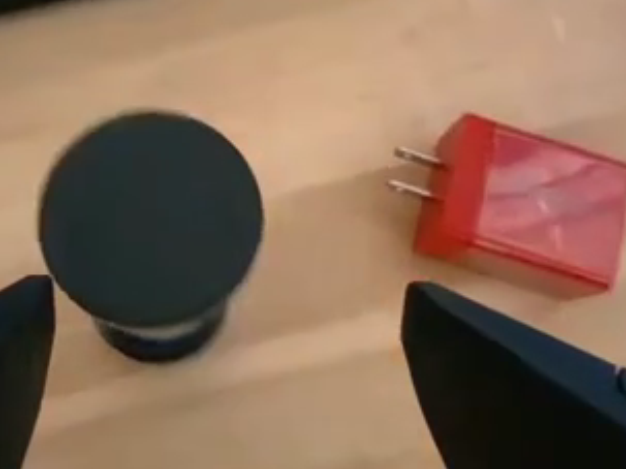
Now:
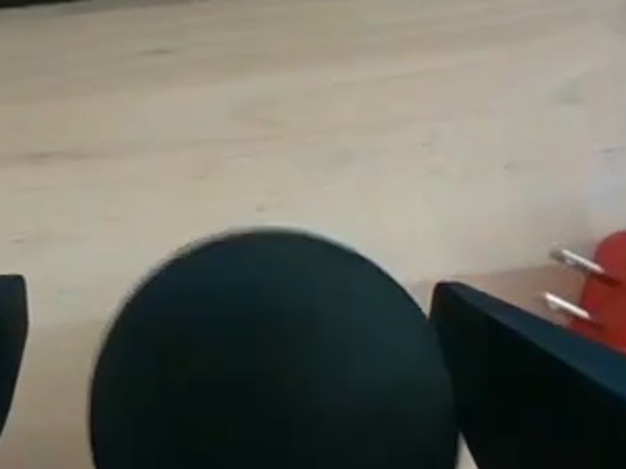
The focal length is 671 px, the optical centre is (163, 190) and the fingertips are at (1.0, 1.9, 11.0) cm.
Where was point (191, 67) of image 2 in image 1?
[111, 52]
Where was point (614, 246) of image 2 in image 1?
[443, 141]
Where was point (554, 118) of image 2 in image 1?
[393, 55]
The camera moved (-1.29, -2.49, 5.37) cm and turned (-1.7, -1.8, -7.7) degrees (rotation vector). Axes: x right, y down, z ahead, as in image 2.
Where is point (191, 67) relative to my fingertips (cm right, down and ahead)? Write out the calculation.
In image 1: (111, 52)
Lens distortion: small
Without the rotation = (111, 52) rotated by (1.7, 1.8, 7.7) degrees = (152, 27)
Parallax in y = 27 − 67 = -40 px
Pixels from centre = 27 − 190 = -163 px
Depth = (focal length × move down − pixels from centre × move ahead) / parallax = (671 × (-2.49) − (-163) × 5.37) / (-40) = (-1670.79 − (-875.31)) / (-40) = -795.48 / (-40) = 19.9 cm
Right of the camera = (x − centre x) × depth / focal length = (191 − 163) × 19.9 / 671 = 0.8 cm
Down from the camera = (y − centre y) × depth / focal length = (67 − 190) × 19.9 / 671 = -3.6 cm
Offset = (right, down, depth) − fingertips = (0.8, -3.6, 19.9) − (1.0, 1.9, 11.0) = (-0.2, -5.5, 8.9) cm
Between the fingers? no
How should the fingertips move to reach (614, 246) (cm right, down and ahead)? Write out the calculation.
In image 1: (443, 141)
Lens distortion: small
Without the rotation = (443, 141) rotated by (1.7, 1.8, 7.7) degrees = (474, 160)
Parallax in x = 474 − 614 = -140 px
Pixels from centre = 474 − 163 = 311 px
Depth = (focal length × move right − pixels from centre × move ahead) / parallax = (671 × (-1.29) − 311 × 5.37) / (-140) = (-865.59 − 1670.07) / (-140) = -2535.66 / (-140) = 18.1 cm
Right of the camera = (x − centre x) × depth / focal length = (614 − 163) × 18.1 / 671 = 12.2 cm
Down from the camera = (y − centre y) × depth / focal length = (246 − 190) × 18.1 / 671 = 1.5 cm
Offset = (right, down, depth) − fingertips = (12.2, 1.5, 18.1) − (1.0, 1.9, 11.0) = (11.2, -0.4, 7.1) cm
Between the fingers? no
